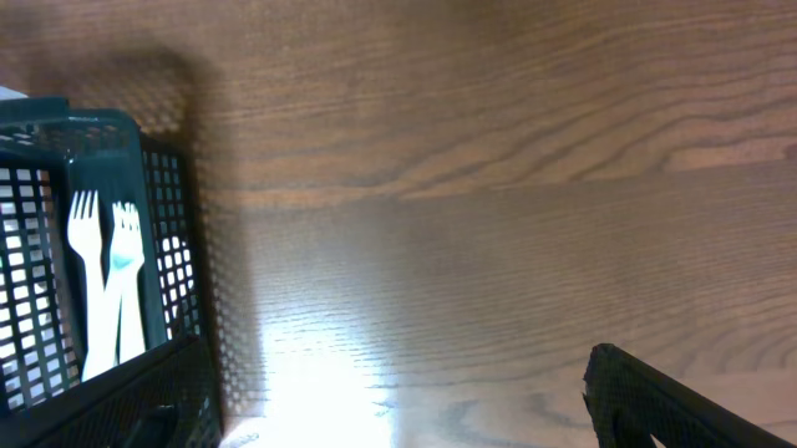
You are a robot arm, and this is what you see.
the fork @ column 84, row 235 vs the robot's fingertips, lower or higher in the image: higher
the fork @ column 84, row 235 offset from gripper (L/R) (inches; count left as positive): +10.2
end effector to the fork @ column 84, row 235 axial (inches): 8.7
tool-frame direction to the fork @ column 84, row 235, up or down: down
